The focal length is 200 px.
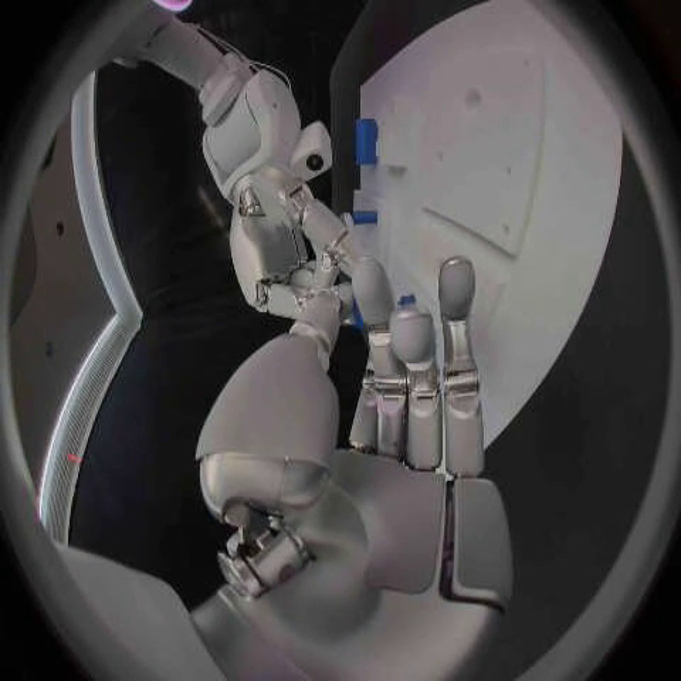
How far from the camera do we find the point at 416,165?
16.2cm

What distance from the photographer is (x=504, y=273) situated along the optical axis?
0.101 meters

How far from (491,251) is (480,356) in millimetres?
66

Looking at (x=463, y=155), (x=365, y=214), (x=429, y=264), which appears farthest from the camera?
(x=365, y=214)

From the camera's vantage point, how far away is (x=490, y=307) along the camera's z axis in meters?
0.116

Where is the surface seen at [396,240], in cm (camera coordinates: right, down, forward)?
(7.0, -10.5, 23.6)

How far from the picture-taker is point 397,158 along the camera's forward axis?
175 millimetres

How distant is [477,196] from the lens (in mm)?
102

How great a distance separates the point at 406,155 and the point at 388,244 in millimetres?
105

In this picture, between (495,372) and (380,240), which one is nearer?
(495,372)

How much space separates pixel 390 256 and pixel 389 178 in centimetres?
8.8

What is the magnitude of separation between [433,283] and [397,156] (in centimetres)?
12.1

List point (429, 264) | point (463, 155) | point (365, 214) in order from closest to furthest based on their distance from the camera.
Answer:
point (463, 155), point (429, 264), point (365, 214)

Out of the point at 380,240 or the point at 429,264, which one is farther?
the point at 380,240

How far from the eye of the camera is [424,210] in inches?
6.70

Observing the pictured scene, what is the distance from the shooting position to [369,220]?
0.850ft

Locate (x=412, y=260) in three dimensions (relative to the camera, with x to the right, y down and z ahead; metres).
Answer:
(0.080, -0.075, 0.211)

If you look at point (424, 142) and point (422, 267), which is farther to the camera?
point (422, 267)

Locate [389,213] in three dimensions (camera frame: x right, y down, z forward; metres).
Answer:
(0.063, -0.140, 0.240)

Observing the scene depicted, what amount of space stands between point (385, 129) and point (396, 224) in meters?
0.107

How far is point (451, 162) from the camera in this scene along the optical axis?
0.377 ft

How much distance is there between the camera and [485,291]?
117mm

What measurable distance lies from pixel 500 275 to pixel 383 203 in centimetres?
19.7
